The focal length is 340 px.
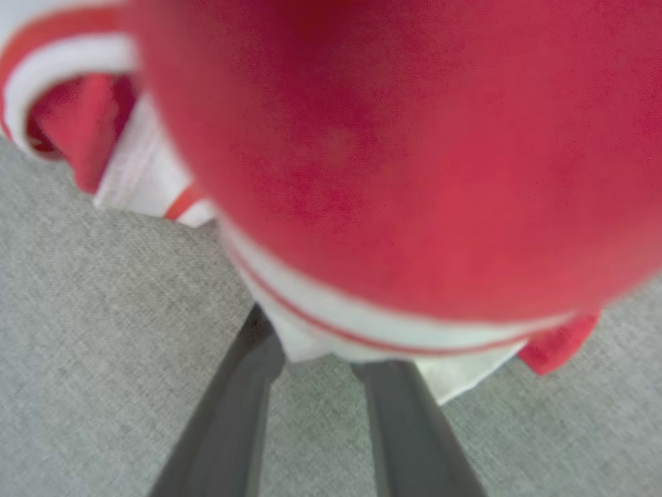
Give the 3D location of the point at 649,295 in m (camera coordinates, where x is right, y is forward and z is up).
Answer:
(0.090, 0.099, -0.013)

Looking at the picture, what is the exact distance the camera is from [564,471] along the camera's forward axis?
104 millimetres

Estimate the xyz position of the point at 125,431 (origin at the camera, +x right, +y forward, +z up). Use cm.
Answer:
(-7.0, 10.9, -6.3)

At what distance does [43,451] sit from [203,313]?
8.9 cm

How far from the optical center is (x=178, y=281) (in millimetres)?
101

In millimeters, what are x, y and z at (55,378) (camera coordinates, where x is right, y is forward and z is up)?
(-96, 109, -46)

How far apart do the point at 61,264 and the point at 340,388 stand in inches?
3.86

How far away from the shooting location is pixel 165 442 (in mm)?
108

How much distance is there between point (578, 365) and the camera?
0.100 metres

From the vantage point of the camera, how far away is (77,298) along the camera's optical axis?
0.103 m

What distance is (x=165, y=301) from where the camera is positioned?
0.102 metres

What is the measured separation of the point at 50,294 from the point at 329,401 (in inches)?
3.85

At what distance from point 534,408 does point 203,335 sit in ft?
0.331

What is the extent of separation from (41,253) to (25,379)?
4.8 centimetres

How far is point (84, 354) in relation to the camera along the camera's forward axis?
0.348 feet

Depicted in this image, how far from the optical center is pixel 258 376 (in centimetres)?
6.8

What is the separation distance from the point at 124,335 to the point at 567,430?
0.139 metres

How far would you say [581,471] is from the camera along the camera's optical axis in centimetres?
10.4
